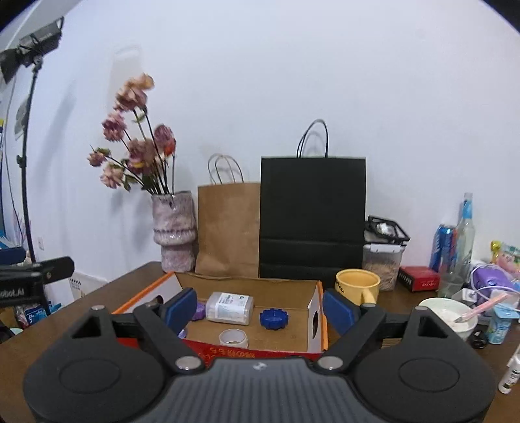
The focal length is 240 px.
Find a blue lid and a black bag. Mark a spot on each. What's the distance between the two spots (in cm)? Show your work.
Blue lid: at (273, 318), depth ≈ 43.0 cm
Black bag: at (311, 217), depth ≈ 55.7 cm
Offset in the image plane ≈ 21.7 cm
Depth offset = 55.7 - 43.0 = 12.7 cm
Straight-line distance = √(offset in the image plane² + depth offset²) = √(21.7² + 12.7²) = 25.1 cm
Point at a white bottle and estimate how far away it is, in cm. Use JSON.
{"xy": [231, 308], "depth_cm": 43.3}
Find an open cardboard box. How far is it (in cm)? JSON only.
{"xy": [247, 286], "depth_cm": 50.4}
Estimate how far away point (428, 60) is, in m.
0.455
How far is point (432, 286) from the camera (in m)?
0.512
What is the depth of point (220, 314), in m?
0.433
